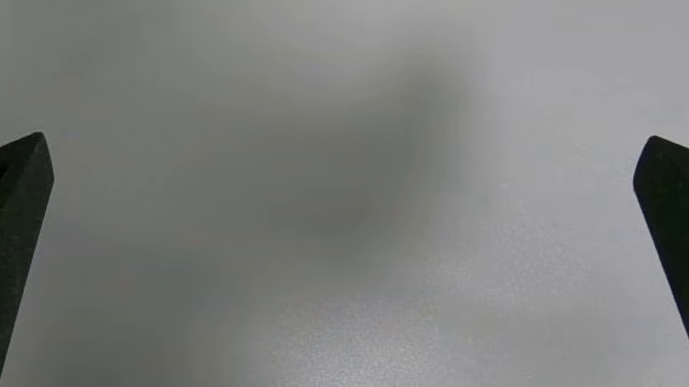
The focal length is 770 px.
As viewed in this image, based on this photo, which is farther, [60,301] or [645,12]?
[645,12]

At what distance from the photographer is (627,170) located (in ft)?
0.705

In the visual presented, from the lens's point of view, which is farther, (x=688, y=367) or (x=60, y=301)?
(x=688, y=367)

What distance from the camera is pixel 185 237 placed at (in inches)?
7.81

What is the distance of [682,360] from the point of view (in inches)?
8.55

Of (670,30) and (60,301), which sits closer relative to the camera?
(60,301)

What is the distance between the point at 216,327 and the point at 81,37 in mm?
84

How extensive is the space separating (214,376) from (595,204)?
11.2 centimetres

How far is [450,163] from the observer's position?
8.19 inches

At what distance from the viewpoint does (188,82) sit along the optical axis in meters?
0.199

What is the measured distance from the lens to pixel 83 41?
19.5 cm

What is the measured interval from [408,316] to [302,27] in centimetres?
8.2

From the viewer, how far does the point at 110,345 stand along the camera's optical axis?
0.196 metres

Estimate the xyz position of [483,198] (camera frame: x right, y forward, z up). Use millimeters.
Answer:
(36, 209, -1)

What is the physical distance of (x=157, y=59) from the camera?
19.7 cm

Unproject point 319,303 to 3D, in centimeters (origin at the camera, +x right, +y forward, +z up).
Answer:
(-0.7, 20.3, -2.9)

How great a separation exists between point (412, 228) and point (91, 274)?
85 mm

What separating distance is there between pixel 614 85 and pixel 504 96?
0.100 feet

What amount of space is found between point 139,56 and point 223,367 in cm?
8.5

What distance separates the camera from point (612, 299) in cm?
21.4

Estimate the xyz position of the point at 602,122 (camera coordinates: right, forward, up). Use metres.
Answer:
(0.069, 0.214, 0.019)
